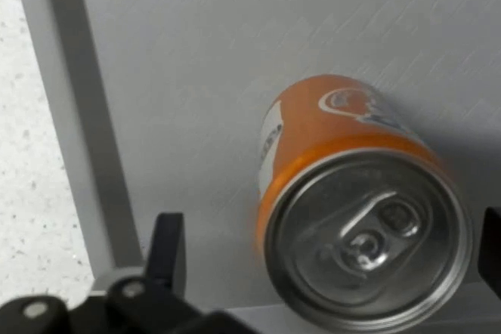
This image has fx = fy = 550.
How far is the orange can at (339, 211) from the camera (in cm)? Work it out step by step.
Physical size ~ 5.2 cm
Endpoints: (261, 254), (438, 159)
Size in the image = sqrt((438 - 261)**2 + (254 - 159)**2) = 201 px
Distance = focal length * physical size / size in the image = 550 * 5.2 / 201 = 14.2 cm
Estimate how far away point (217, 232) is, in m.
0.259
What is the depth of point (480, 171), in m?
0.243
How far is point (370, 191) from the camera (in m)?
0.142
